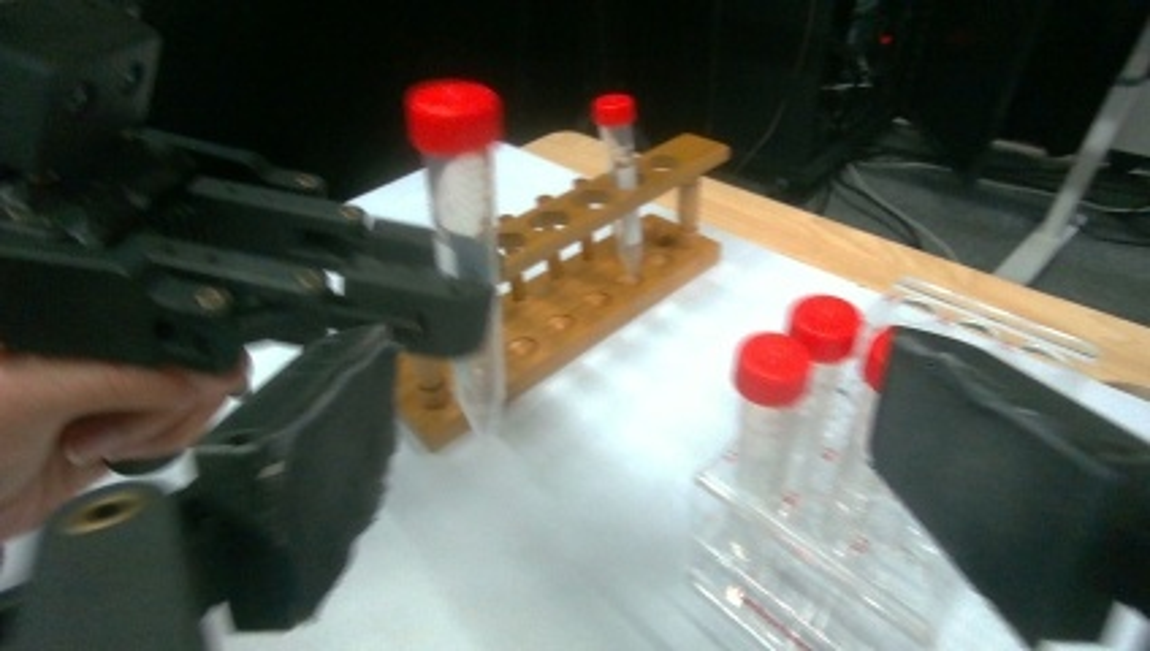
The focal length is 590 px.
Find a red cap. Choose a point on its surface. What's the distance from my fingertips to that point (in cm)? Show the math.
Where the fingertips would meet: pixel (620, 359), depth ≈ 11.2 cm
Red cap: pixel (454, 107), depth ≈ 13.8 cm
Forward = object depth − fingertip depth = 13.8 − 11.2 = 2.6 cm
Right of the fingertips ≈ -3.7 cm
Down from the fingertips ≈ -5.7 cm
Straight-line distance = √(forward² + right² + down²) = √(2.6² + (-3.7)² + (-5.7)²) = 7.3 cm
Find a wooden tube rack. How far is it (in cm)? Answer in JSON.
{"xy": [573, 299], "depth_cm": 37.5}
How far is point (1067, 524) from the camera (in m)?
0.062
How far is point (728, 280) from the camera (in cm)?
40.3
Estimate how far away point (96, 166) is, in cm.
15.7
